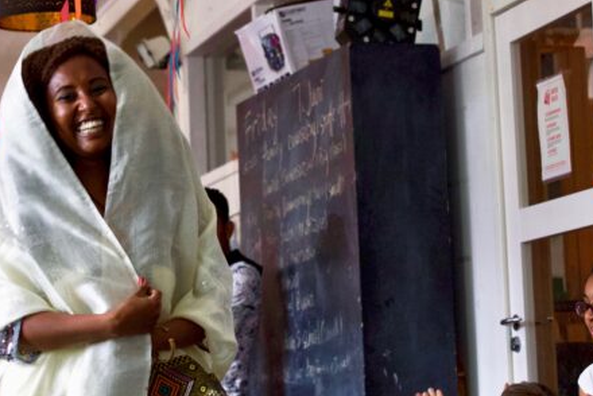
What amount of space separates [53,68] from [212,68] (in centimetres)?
552

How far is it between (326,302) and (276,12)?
114 cm

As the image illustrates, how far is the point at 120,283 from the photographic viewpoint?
2477mm

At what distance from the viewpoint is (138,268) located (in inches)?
99.4

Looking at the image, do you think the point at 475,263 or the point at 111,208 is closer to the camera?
the point at 111,208

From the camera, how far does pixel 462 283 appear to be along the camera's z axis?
5236 mm

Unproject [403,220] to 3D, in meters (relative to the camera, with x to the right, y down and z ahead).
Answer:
(0.35, 0.07, 5.11)

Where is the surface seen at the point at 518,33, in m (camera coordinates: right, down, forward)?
(0.68, -0.51, 4.90)

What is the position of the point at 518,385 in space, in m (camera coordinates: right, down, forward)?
(0.54, 0.45, 3.82)

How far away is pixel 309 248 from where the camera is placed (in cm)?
545

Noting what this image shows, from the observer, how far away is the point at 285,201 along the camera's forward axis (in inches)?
226

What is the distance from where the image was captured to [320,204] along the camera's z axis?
17.6 feet

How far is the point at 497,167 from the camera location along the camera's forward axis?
5.01m

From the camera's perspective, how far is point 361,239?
502 centimetres

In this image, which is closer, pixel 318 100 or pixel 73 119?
pixel 73 119

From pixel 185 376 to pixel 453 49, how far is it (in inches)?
118

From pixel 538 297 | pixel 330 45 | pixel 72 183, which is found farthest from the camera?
pixel 330 45

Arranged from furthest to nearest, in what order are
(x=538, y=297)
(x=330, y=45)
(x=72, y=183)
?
1. (x=330, y=45)
2. (x=538, y=297)
3. (x=72, y=183)

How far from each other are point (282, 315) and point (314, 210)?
0.51 meters

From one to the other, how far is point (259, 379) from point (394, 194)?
1.16m

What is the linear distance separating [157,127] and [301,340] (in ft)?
9.84

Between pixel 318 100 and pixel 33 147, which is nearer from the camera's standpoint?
pixel 33 147

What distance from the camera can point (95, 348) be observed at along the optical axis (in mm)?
2430
